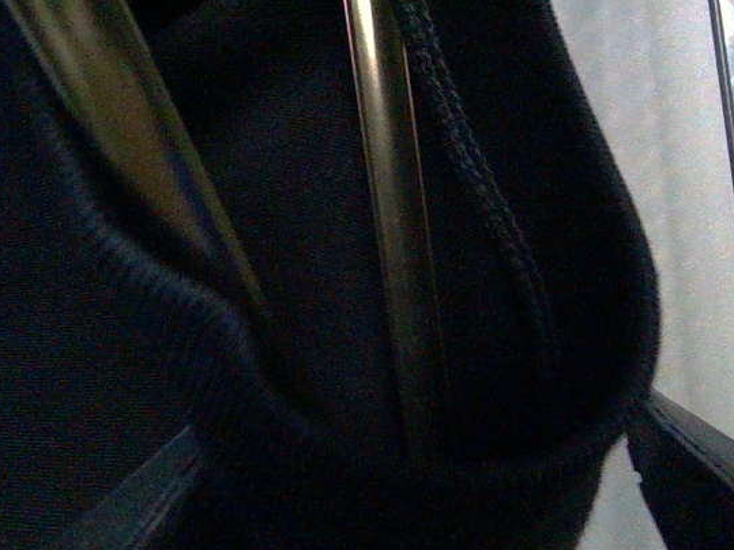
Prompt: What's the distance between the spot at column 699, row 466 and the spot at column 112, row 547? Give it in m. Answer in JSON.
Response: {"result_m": 0.079}

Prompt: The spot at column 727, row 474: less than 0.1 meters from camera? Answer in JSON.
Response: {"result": true}

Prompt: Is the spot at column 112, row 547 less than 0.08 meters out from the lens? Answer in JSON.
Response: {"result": true}

